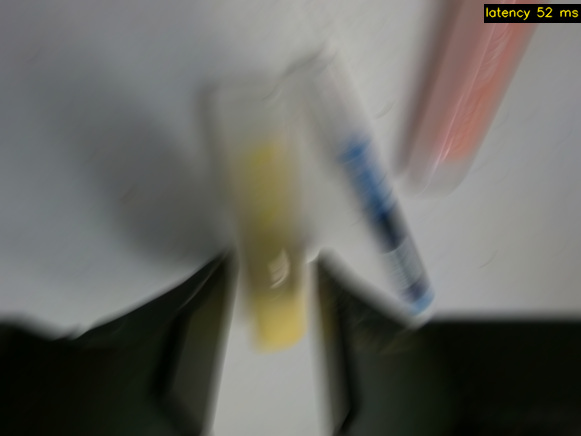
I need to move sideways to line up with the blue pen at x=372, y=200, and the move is 4.0 cm right.
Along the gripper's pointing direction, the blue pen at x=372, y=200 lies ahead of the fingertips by 1.2 cm.
